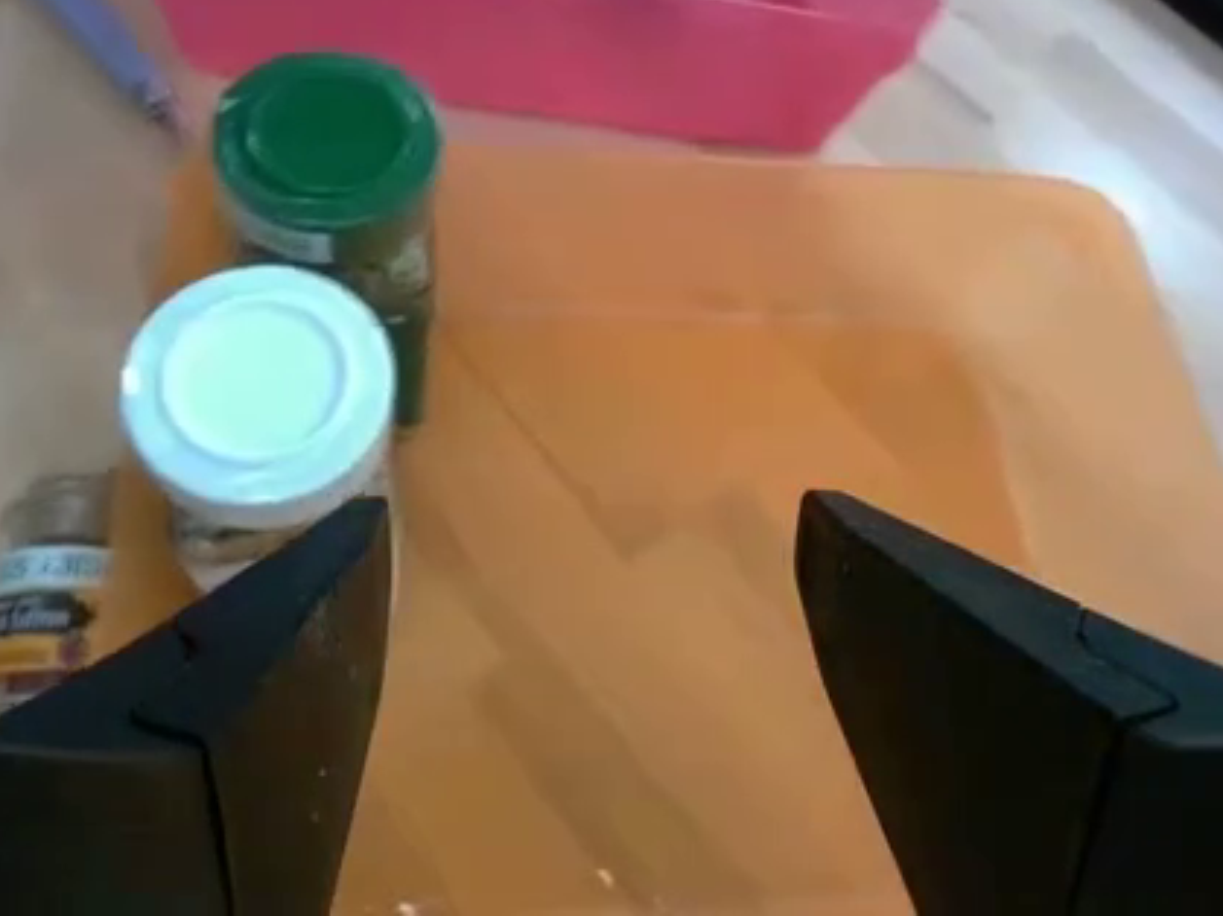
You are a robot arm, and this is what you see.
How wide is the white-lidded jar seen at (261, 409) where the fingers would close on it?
The estimated width of the white-lidded jar seen at (261, 409) is 4.4 cm.
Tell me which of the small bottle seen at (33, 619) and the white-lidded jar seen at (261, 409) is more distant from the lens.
Of the small bottle seen at (33, 619) and the white-lidded jar seen at (261, 409), the camera is farther from the small bottle.
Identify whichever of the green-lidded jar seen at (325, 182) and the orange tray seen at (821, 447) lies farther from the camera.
Of the green-lidded jar seen at (325, 182) and the orange tray seen at (821, 447), the more remote from the camera is the orange tray.
